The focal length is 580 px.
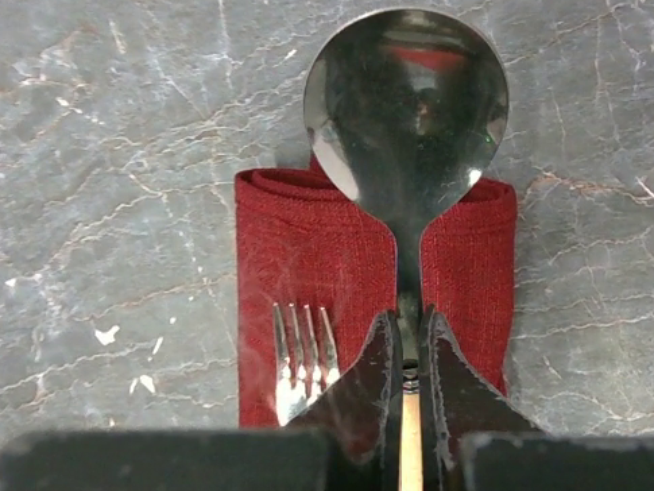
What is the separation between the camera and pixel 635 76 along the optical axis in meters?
0.172

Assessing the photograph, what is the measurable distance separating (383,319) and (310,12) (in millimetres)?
117

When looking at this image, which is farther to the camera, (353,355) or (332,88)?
(353,355)

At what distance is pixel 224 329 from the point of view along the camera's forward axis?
9.17 inches

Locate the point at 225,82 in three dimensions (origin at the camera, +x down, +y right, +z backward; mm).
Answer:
(-57, -35, -216)

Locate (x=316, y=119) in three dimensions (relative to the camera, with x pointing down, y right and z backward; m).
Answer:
(-0.028, -0.002, -0.130)

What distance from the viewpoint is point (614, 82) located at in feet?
0.571

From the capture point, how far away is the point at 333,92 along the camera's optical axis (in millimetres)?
128

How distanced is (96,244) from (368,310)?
4.64 inches

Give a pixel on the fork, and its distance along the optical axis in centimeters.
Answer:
[304,366], 20.5 centimeters

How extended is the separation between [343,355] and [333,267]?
0.105 ft

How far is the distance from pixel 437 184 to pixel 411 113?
0.053 feet

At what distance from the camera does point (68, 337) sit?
0.256 m

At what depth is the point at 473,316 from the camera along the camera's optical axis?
0.185 meters

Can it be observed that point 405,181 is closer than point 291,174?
Yes

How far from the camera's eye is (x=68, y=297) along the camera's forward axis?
0.829 feet

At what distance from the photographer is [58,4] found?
23.1 centimetres

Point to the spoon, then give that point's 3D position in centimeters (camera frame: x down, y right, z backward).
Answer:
[406, 103], at (-3.1, 1.7, -12.5)

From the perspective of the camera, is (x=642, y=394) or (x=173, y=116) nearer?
(x=642, y=394)
